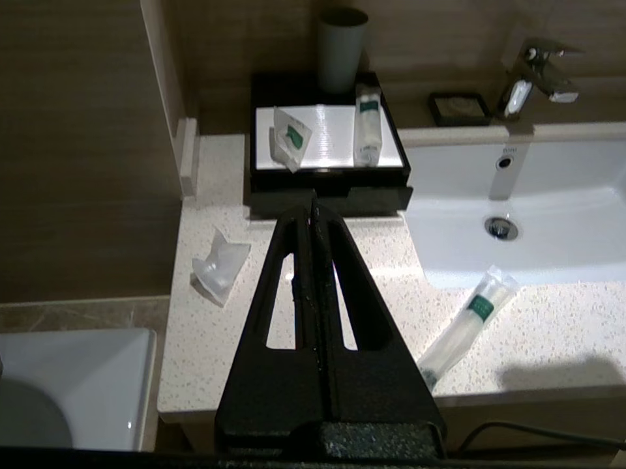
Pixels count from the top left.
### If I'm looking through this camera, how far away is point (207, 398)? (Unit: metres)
Along the camera's viewing axis, point (207, 398) is 0.419 metres out.

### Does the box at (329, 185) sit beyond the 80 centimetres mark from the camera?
No

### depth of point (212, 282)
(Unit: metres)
In camera coordinates, point (212, 282) has a depth of 0.488 metres.

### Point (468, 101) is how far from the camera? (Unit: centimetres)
Point (468, 101) has a depth from the camera of 78.5 centimetres.

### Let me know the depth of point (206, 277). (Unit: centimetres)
Looking through the camera, point (206, 277) is about 48.7 centimetres away.

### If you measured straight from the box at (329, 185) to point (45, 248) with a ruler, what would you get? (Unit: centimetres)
The box at (329, 185) and point (45, 248) are 47.0 centimetres apart.

